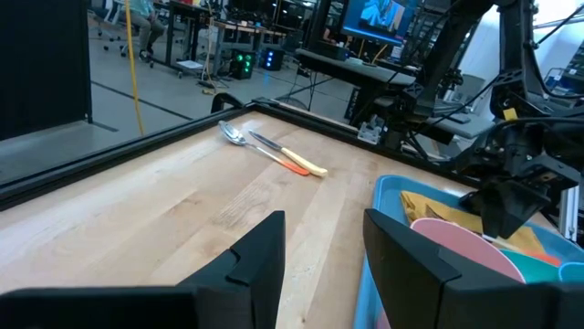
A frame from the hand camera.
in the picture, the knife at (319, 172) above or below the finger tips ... above
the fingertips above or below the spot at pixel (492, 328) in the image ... above
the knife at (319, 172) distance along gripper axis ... 401 millimeters
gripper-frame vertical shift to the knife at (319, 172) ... down by 134 millimeters
